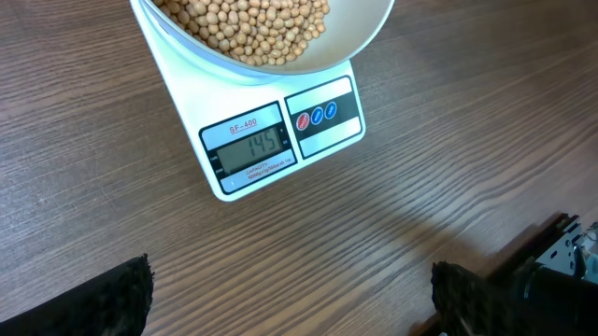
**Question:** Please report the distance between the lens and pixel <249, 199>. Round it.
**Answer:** 26 centimetres

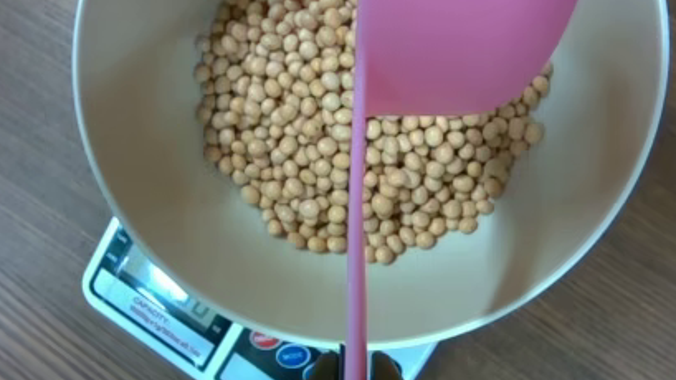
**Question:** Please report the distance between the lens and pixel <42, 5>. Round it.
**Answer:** 28 centimetres

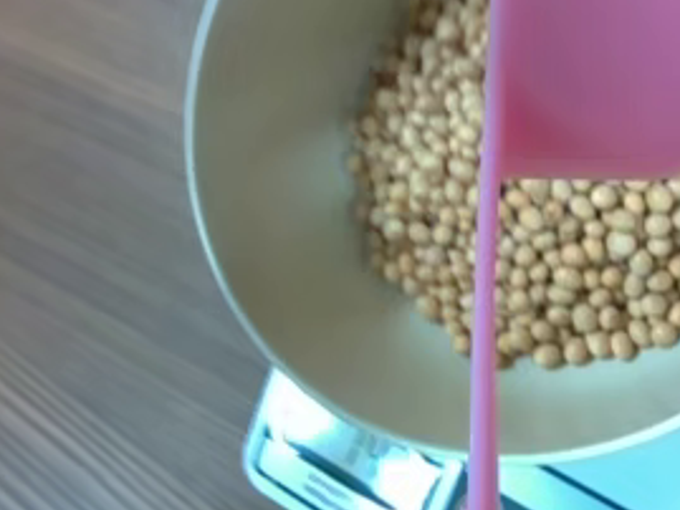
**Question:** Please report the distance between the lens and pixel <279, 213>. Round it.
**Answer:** 23 centimetres

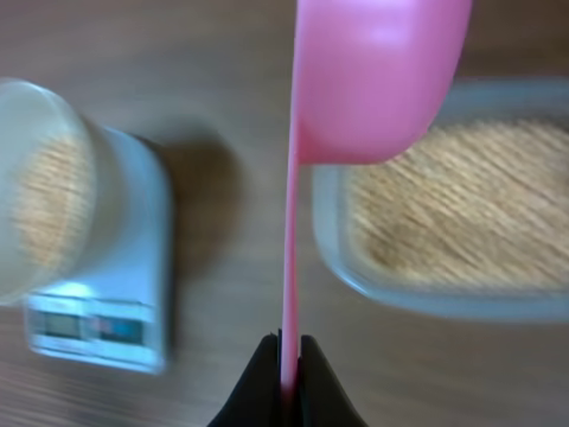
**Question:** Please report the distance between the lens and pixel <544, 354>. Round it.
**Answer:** 24 centimetres

